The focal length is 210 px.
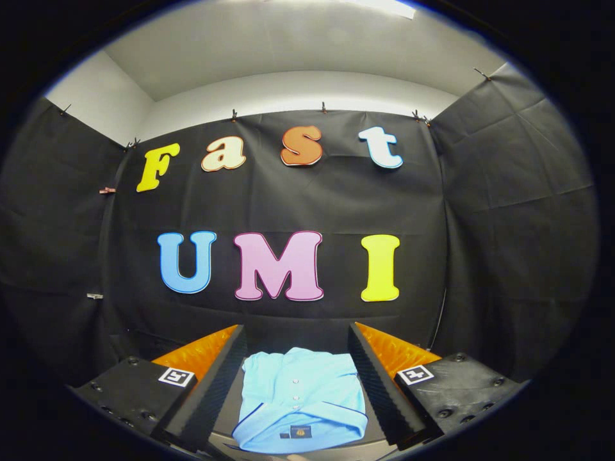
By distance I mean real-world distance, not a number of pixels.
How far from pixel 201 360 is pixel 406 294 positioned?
78.7 centimetres

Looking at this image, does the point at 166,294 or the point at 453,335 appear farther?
the point at 166,294

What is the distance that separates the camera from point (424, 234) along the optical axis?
29.76 inches

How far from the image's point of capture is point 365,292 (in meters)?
0.717

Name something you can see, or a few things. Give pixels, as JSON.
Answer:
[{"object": "white ceiling", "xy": [293, 51]}, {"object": "folded light-blue shirt", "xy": [300, 400]}]

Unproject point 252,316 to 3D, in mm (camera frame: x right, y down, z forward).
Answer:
(-207, 375, 718)

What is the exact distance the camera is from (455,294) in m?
0.647

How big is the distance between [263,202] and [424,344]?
0.964 meters

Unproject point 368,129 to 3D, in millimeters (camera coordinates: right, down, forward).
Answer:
(296, -561, 878)

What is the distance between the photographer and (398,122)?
887 millimetres

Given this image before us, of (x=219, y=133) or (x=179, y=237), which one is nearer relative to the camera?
(x=179, y=237)

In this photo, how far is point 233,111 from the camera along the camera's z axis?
1.005 meters

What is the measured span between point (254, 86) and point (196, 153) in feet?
3.044

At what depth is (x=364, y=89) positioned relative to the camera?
3.868 ft

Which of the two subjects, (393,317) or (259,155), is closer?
(393,317)

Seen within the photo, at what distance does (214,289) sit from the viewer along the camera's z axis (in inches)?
29.65

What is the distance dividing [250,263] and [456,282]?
823 mm

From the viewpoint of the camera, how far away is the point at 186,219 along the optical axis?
32.79 inches
